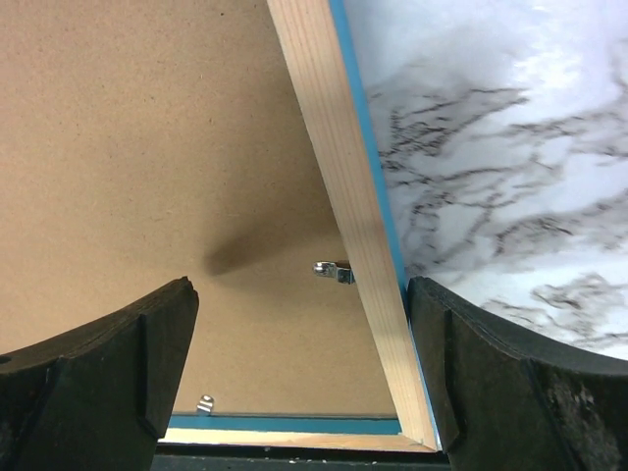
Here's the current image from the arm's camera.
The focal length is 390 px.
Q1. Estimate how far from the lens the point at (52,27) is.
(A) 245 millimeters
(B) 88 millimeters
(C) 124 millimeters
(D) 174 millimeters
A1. C

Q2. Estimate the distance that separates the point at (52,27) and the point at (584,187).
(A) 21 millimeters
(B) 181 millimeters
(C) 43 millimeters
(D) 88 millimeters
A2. B

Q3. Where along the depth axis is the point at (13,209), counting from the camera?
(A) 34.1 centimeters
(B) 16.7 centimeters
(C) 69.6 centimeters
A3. B

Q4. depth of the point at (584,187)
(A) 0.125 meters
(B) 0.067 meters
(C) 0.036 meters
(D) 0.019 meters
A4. A

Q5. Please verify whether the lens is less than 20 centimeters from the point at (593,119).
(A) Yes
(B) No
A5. A

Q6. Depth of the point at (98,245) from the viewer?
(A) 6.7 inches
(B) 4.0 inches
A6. A

